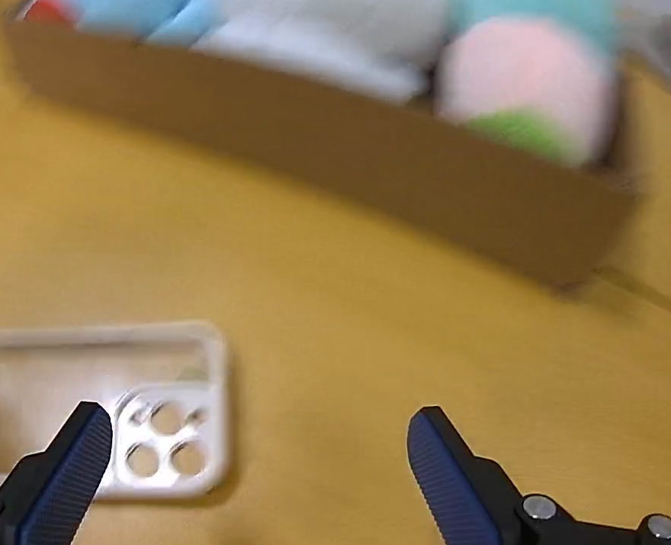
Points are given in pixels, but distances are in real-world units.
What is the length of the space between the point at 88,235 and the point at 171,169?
0.073 metres

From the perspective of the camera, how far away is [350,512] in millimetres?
177

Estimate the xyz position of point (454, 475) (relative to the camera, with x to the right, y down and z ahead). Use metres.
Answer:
(0.027, 0.043, 0.092)

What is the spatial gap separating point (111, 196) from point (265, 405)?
16.9 centimetres

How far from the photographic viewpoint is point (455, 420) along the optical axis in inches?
8.15

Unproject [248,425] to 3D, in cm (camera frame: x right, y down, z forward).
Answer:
(-3.7, 6.7, 19.5)

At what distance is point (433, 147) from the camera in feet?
0.686

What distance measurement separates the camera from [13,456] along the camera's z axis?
167 millimetres

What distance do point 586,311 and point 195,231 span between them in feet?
0.775

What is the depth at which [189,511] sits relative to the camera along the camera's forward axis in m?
0.169

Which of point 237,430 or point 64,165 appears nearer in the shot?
point 237,430

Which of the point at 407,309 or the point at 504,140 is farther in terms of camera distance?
the point at 407,309

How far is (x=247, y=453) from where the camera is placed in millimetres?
187

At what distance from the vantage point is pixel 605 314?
25.3cm

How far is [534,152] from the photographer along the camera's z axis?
0.189 m

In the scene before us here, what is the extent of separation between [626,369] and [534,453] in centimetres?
8.6

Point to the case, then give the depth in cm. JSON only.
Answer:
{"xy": [42, 395], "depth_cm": 18.8}

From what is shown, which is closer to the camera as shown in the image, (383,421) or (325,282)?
(383,421)
